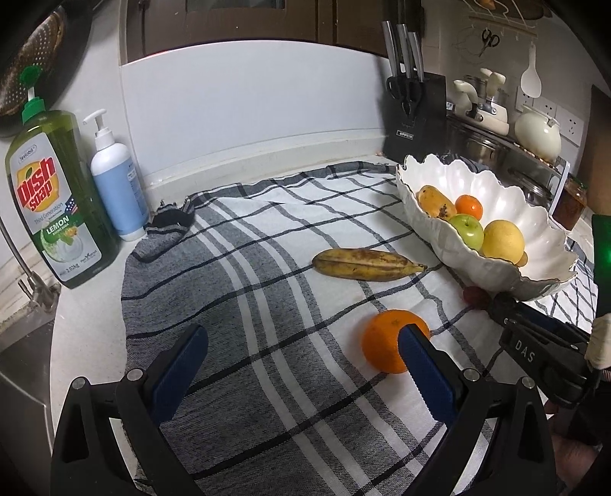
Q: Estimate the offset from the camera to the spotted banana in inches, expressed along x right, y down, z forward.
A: (2.2, 0.2, 7.9)
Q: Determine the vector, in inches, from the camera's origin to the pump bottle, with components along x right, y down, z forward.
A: (-9.1, -3.7, 8.2)
